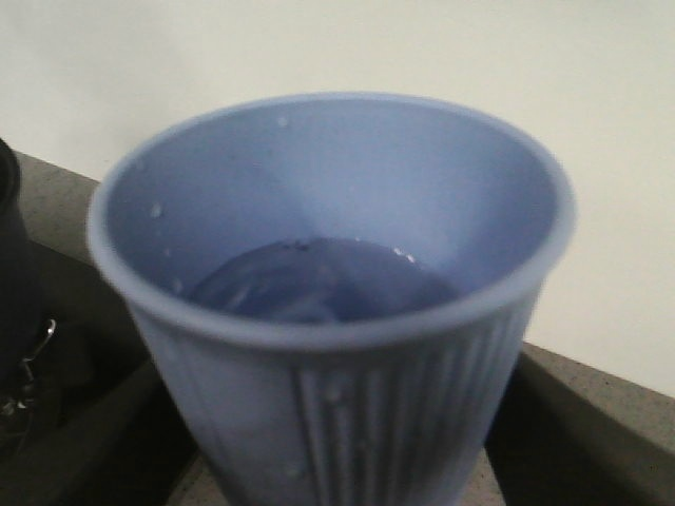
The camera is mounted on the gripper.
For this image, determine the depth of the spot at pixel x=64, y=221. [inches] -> The depth is 18.0 inches.
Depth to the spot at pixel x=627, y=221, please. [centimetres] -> Around 33.7 centimetres.
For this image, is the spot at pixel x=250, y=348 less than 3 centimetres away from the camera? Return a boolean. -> False
